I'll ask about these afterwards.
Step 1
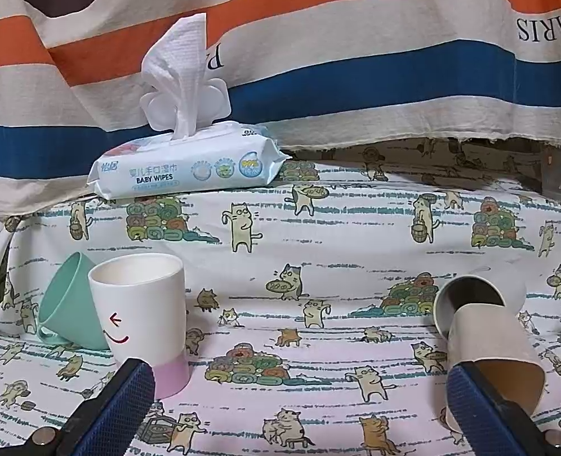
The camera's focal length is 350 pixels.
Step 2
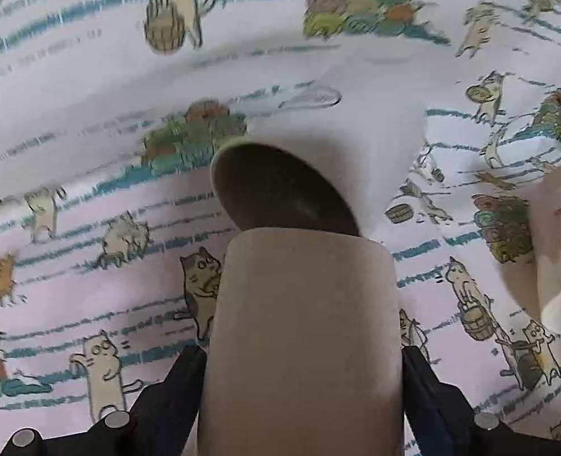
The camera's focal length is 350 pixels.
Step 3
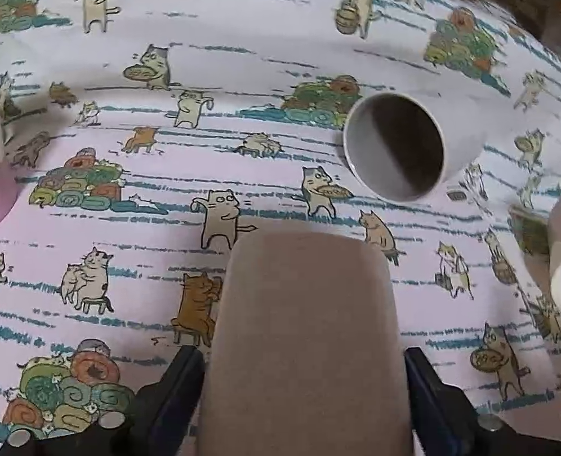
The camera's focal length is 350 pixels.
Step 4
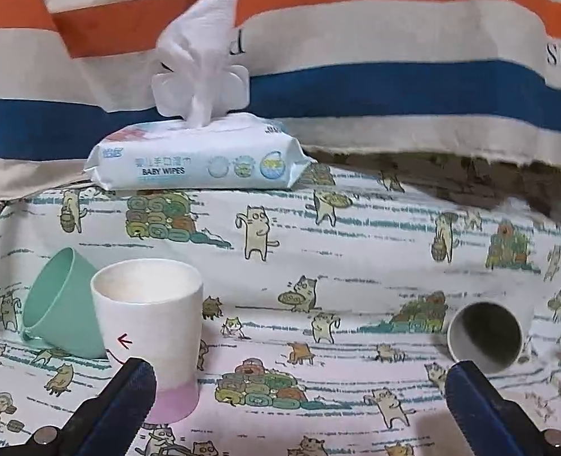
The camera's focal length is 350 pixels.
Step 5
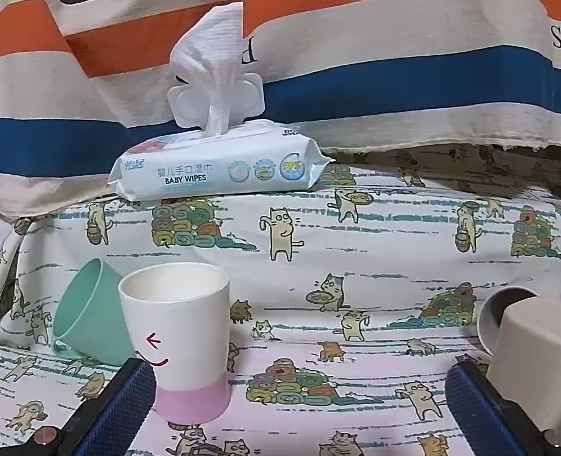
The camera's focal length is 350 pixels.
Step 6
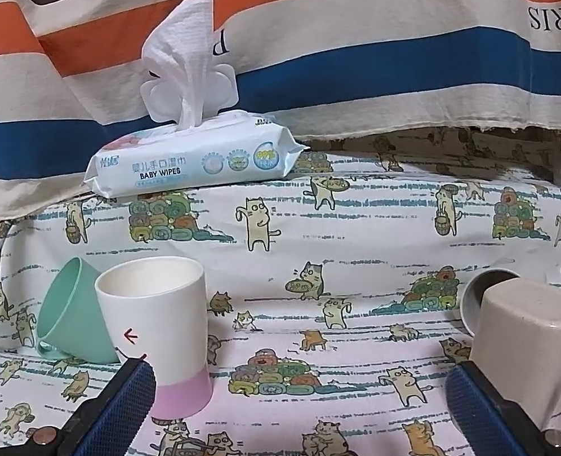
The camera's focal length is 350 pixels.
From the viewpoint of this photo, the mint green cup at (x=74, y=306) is 25.6cm away.
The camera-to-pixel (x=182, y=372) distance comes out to 21.4cm.
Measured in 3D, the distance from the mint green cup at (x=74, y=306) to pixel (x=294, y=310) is 22.1cm.
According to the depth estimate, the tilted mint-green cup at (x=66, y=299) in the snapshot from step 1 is 28.3cm from the camera.
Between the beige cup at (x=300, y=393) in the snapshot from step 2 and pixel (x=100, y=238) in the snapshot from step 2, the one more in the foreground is the beige cup at (x=300, y=393) in the snapshot from step 2.
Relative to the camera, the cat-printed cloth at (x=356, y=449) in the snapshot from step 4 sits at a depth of 20.5cm.
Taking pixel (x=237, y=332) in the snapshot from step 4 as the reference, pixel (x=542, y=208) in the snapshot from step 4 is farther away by 9.4cm.
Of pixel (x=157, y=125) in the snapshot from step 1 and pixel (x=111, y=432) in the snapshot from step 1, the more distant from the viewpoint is pixel (x=157, y=125) in the snapshot from step 1.
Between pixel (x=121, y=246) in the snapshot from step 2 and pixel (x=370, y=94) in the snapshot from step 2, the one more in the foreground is pixel (x=370, y=94) in the snapshot from step 2.
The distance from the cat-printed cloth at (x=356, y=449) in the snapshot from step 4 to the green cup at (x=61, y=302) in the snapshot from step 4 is 26.1cm.
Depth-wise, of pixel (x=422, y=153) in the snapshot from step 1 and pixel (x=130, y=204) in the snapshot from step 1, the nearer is pixel (x=130, y=204) in the snapshot from step 1.
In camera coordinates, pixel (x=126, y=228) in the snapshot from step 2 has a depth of 19.9cm.
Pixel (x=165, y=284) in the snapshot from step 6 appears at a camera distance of 25.3cm.
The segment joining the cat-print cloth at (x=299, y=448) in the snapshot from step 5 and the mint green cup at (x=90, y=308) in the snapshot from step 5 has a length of 20.5cm.
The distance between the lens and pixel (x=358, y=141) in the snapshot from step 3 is 26.0cm.
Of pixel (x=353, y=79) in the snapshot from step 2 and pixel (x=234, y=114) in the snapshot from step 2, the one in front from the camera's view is pixel (x=353, y=79) in the snapshot from step 2.
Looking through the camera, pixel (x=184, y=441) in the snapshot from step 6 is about 19.9cm away.
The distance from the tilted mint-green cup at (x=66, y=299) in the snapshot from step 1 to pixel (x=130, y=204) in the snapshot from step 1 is 12.7cm.
